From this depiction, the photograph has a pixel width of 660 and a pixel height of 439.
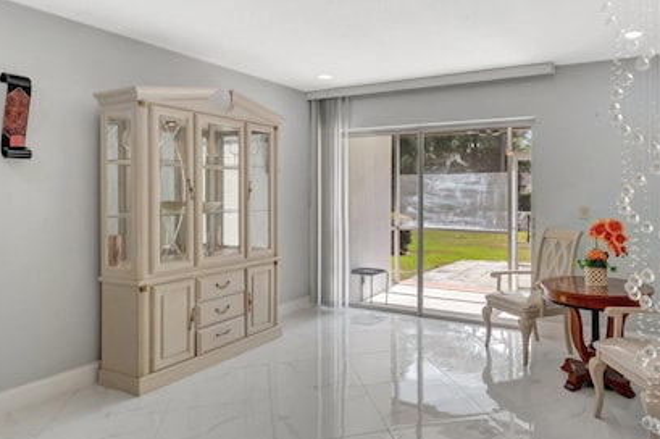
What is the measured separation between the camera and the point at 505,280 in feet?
15.4

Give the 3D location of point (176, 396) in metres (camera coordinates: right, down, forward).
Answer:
(-0.98, 1.16, 3.39)

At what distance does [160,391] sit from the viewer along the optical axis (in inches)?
137

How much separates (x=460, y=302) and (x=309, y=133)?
2648 millimetres

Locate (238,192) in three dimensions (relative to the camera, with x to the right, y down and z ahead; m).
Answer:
(-0.77, -0.25, 4.22)

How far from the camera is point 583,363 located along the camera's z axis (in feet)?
10.5

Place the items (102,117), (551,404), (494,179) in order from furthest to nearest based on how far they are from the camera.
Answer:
(494,179)
(102,117)
(551,404)

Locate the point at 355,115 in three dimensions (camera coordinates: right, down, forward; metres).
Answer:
(0.33, -1.23, 5.37)

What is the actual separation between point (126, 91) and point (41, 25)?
66 centimetres

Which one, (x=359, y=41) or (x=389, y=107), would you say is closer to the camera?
(x=359, y=41)

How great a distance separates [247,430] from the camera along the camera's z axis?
2836 mm

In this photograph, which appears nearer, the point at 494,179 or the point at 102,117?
the point at 102,117

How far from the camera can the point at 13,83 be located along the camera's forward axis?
3.16 m

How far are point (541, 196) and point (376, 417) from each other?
104 inches

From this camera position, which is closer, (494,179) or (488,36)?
(488,36)

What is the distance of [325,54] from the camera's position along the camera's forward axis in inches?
157

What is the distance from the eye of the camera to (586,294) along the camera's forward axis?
2828mm

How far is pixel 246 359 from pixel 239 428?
119cm

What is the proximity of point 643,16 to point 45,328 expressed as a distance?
4531 mm

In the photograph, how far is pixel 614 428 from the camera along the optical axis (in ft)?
8.23

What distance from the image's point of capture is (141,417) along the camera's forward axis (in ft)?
10.2

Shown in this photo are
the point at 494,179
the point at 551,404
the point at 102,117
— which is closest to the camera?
the point at 551,404

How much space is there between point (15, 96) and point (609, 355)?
154 inches
